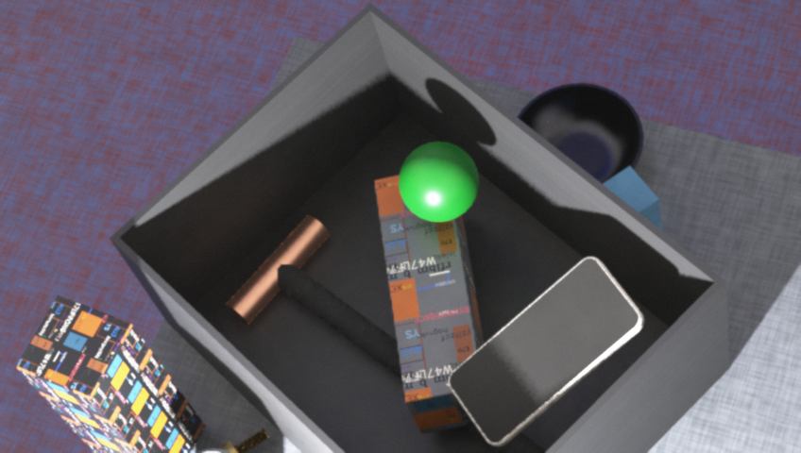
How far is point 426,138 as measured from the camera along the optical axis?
1679 mm

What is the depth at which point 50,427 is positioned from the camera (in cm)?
238.8

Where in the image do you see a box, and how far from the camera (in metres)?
(429,306), 1.498 metres

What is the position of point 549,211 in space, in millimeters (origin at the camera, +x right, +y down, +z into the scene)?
(129, -13, 1575)

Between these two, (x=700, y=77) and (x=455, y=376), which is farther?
(x=700, y=77)

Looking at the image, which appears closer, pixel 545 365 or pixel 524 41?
pixel 545 365

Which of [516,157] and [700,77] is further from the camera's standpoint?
[700,77]

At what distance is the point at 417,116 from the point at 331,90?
0.120m

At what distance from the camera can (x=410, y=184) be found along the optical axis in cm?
149.0

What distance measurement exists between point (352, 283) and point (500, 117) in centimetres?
23.0

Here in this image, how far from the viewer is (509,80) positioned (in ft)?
8.244

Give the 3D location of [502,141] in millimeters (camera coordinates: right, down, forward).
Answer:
(86, -72, 1530)

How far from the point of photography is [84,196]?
100.21 inches

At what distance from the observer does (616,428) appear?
140.7cm

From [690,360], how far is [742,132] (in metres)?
1.028

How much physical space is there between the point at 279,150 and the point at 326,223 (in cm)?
10.3

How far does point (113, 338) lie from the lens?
1393 millimetres

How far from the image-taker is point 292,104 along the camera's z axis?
1553mm
